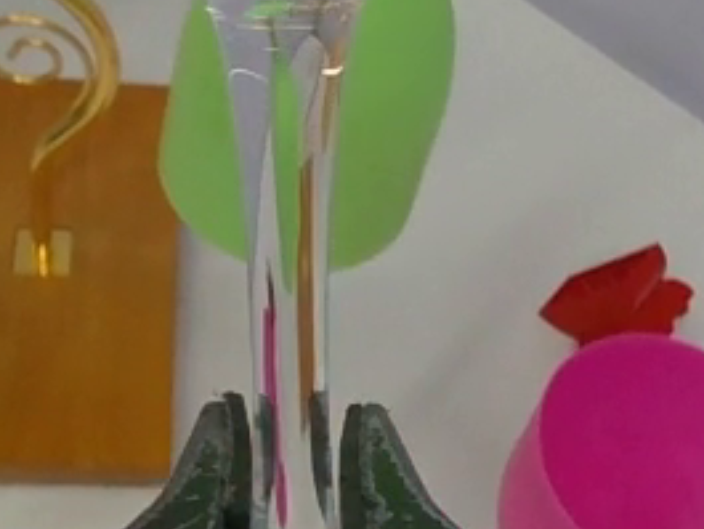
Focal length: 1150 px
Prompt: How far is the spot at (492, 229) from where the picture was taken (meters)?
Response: 0.60 meters

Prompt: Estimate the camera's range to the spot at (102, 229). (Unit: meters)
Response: 0.53 meters

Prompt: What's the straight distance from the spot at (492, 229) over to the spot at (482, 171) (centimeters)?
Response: 4 centimeters

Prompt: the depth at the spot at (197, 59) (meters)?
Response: 0.31 meters

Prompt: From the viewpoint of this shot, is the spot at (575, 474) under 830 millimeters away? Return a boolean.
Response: True

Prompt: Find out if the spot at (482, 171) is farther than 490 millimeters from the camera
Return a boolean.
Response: True

